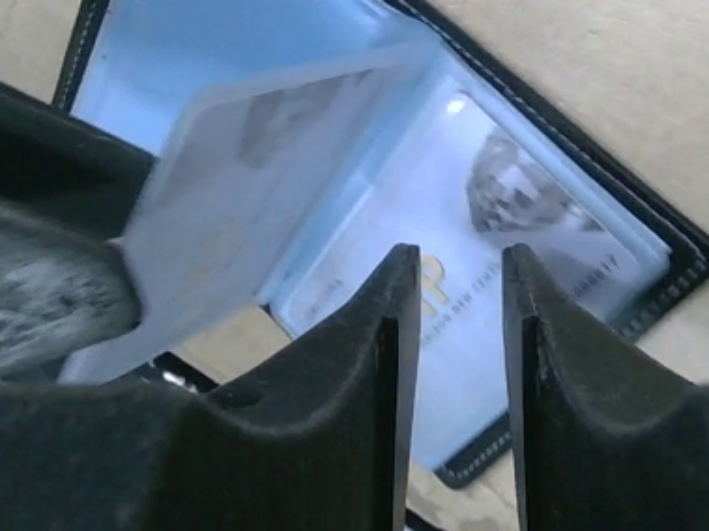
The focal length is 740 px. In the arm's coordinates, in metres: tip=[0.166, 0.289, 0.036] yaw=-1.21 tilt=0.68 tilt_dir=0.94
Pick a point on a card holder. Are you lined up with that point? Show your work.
Card holder: pixel (328, 124)
Where the gripper would land if lowered straight down: (488, 233)
Gap right in the picture: about -0.024 m
Gap up in the picture: about 0.027 m
Picture right, in the arm's axes = (cos(yaw), sin(yaw)) = (cos(-1.21), sin(-1.21)) = (0.353, -0.936)
Picture up, in the arm's axes = (-sin(yaw), cos(yaw)) = (0.936, 0.353)
Move = gap right * picture right + gap up * picture up = -0.024 * (0.353, -0.936) + 0.027 * (0.936, 0.353) = (0.017, 0.032) m
Goal = tip + move = (0.166, 0.289) + (0.017, 0.032) = (0.183, 0.321) m
Distance to move = sqrt(0.017^2 + 0.032^2) = 0.036 m
Lined up (within 0.02 m)? 0.036 >= 0.02, so no
